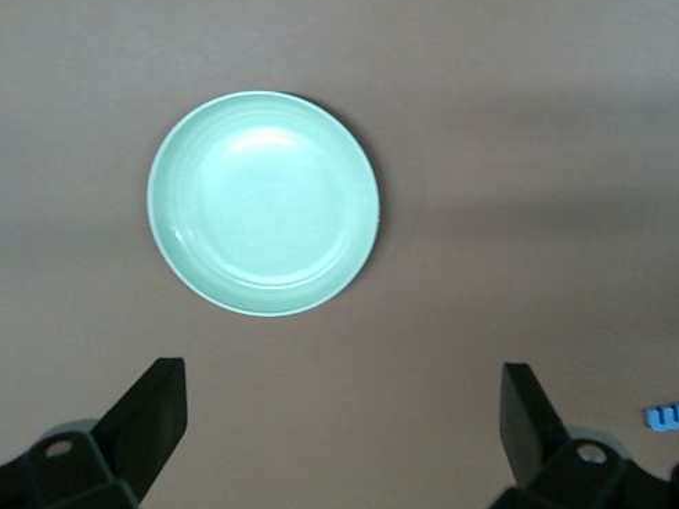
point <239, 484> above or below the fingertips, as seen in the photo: below
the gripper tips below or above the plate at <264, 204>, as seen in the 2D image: below
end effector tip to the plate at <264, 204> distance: 0.335 metres
